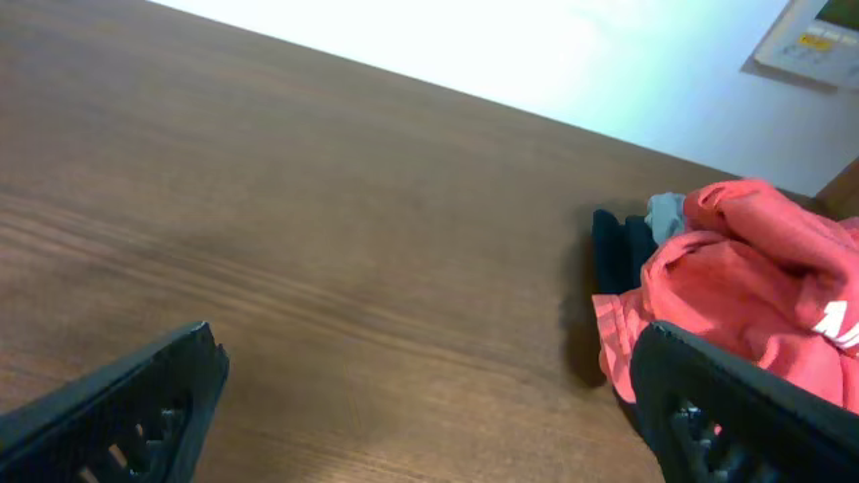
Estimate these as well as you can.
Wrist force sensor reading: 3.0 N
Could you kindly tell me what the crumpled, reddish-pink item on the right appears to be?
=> A piece of cloth or clothing
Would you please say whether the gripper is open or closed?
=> Open
How much does the wrist need to advance for the fingertips to be even with the spot at (752, 274)?
=> 155 millimeters.
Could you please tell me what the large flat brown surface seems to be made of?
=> Wood
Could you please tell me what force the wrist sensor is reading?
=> 3.0 N
